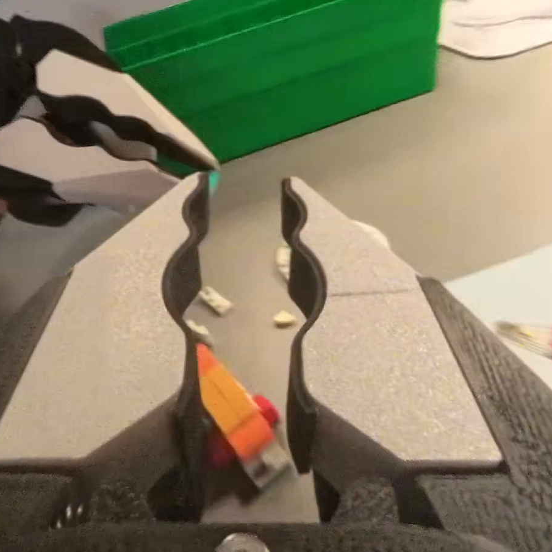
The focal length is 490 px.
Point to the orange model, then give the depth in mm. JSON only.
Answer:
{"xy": [235, 415], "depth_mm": 200}

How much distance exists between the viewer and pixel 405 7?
0.372 m

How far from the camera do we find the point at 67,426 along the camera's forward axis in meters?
0.069

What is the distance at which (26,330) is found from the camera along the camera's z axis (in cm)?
8.3

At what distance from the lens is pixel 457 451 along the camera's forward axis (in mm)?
69

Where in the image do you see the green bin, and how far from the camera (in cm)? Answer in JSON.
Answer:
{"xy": [282, 44], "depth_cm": 36.0}

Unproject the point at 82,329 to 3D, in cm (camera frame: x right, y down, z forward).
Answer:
(-3.3, 0.8, 8.3)

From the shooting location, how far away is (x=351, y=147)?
390mm

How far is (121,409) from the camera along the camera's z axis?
2.81 inches

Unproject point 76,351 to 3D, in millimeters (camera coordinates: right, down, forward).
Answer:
(-33, 12, 79)

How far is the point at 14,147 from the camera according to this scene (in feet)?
0.678

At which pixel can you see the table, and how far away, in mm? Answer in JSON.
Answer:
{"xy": [517, 146], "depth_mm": 343}

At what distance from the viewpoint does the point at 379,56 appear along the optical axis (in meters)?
0.393
